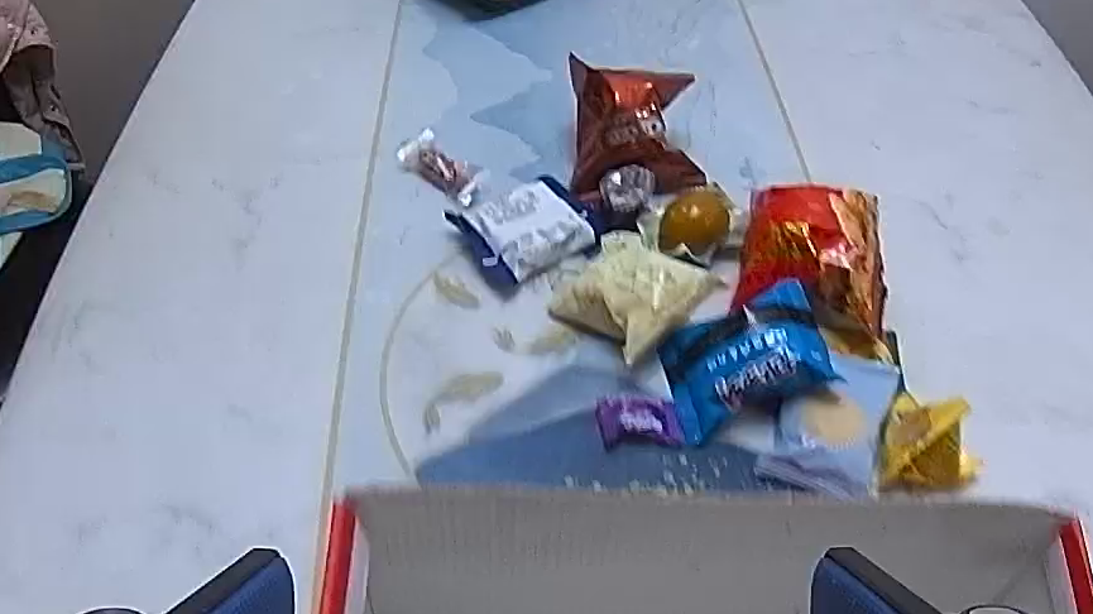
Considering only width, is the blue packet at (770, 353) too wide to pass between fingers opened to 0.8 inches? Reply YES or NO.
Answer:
YES.
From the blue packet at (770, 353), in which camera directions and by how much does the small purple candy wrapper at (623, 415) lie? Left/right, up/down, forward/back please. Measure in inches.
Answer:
2.8 inches to the left, then 1.2 inches down, then 0.5 inches forward.
